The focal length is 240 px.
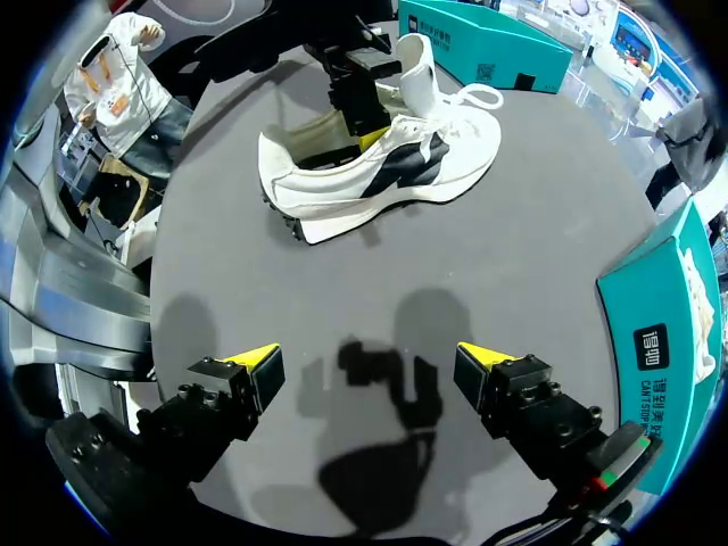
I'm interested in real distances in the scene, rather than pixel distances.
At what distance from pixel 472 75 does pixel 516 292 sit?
0.392 meters

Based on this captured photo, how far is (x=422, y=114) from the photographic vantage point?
17.4cm

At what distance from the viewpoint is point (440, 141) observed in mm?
208

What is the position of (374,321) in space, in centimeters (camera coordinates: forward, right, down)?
(22.5, 0.5, 5.7)

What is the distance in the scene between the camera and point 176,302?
0.250 metres

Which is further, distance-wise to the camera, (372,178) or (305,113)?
(305,113)

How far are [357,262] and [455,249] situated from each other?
0.103m

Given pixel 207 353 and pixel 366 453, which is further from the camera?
pixel 207 353

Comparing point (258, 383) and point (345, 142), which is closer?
point (258, 383)

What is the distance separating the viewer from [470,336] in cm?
21.0

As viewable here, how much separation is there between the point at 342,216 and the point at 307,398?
186 mm

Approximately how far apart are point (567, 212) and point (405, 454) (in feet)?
1.159

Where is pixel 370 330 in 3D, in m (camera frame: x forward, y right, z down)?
(0.223, 0.001, 0.065)

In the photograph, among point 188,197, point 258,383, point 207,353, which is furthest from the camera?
point 188,197

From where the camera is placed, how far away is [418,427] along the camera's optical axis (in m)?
0.185

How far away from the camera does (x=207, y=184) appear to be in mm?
316

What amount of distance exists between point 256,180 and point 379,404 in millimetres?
320

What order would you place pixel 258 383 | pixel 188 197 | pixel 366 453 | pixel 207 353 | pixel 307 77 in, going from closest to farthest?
pixel 258 383 → pixel 366 453 → pixel 207 353 → pixel 188 197 → pixel 307 77

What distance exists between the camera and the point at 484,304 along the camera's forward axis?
22.0 centimetres

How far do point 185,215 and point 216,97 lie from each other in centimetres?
42.4

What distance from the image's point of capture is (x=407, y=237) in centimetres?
25.2

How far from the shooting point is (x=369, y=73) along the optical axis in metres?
0.086

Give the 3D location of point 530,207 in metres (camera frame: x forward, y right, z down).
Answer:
(0.251, 0.205, -0.069)
